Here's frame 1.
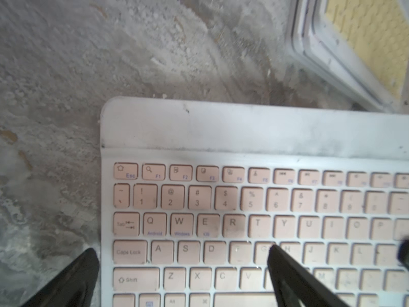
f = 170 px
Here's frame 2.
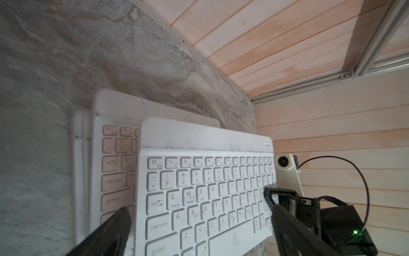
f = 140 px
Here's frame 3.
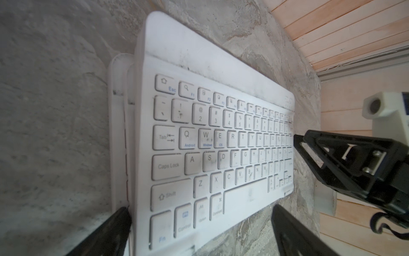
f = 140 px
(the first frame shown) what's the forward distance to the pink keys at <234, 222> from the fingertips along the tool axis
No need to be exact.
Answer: Along the tool axis, the pink keys at <234, 222> sit beyond the tool tip by 16 mm.
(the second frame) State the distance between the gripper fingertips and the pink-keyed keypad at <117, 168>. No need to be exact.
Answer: Measured at the fingertips, my distance to the pink-keyed keypad at <117, 168> is 102 mm.
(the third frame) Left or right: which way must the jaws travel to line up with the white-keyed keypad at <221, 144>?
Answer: In the photo, the white-keyed keypad at <221, 144> is found to the right of the gripper.
